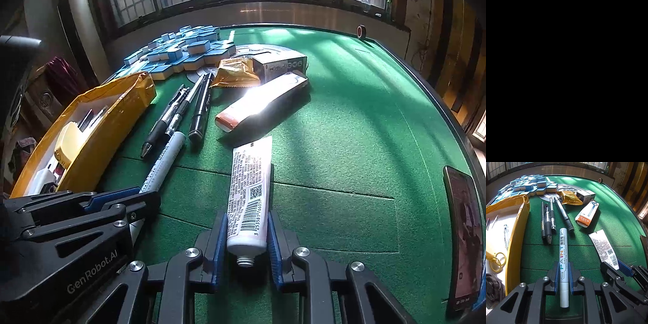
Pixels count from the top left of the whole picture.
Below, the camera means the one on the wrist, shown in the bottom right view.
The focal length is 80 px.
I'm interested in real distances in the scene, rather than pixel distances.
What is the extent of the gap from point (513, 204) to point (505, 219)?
5.0 centimetres

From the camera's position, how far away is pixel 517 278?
86 millimetres

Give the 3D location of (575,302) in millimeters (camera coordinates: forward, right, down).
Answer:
(98, 15, 99)

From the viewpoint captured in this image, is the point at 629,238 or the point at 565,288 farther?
the point at 629,238

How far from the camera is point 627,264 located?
0.145m

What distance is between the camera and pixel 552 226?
0.514 feet

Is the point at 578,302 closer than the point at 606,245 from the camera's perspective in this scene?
Yes

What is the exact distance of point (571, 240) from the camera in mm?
156

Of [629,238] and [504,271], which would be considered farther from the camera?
[629,238]

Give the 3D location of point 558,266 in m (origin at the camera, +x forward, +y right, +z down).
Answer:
(0.106, -0.012, 0.033)

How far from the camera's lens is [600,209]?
0.236 m

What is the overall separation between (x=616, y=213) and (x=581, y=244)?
0.226 m

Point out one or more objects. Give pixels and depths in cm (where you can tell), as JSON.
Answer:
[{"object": "yellow box", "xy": [520, 221], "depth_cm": 11.2}, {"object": "gold packet", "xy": [570, 198], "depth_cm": 19.6}, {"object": "green felt table", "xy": [610, 221], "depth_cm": 21.0}, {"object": "dark marker", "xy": [564, 214], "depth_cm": 17.1}, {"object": "yellow key holder", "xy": [486, 243]}, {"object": "small box", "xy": [586, 196], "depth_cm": 20.5}]

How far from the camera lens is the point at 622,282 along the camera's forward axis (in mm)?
75

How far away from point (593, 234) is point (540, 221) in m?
0.127

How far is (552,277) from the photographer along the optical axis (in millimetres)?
80

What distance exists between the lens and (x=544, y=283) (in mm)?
69

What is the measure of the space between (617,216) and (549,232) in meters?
0.263
